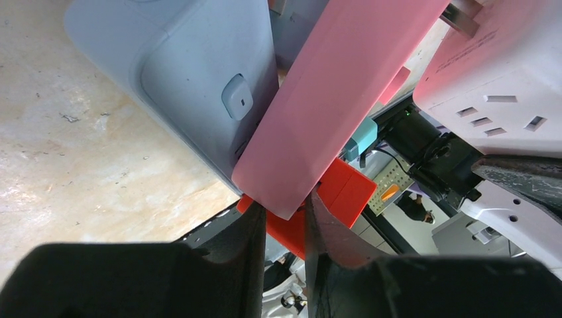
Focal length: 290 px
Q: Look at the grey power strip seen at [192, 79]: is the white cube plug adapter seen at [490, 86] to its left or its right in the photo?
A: right
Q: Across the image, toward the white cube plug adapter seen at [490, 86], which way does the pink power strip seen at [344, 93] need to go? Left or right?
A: right
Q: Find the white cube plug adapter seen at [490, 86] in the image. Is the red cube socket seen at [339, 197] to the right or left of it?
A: left
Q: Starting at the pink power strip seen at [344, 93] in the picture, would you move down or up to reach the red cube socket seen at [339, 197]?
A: down
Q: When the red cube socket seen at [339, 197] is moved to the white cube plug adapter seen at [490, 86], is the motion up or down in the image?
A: up
